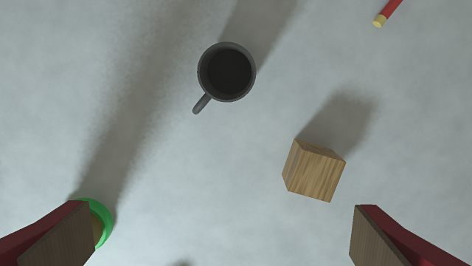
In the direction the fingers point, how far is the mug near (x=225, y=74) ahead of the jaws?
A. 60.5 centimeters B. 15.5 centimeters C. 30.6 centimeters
C. 30.6 centimeters
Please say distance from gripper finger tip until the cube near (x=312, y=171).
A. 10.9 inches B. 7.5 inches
A. 10.9 inches
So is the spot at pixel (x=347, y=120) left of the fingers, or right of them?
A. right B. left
A. right
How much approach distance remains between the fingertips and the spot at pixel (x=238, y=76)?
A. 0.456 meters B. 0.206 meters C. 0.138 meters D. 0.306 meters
D. 0.306 meters
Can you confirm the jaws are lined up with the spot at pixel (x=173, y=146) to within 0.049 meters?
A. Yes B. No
B. No
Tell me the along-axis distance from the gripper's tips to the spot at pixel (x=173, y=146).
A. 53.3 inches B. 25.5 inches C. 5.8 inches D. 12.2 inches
D. 12.2 inches
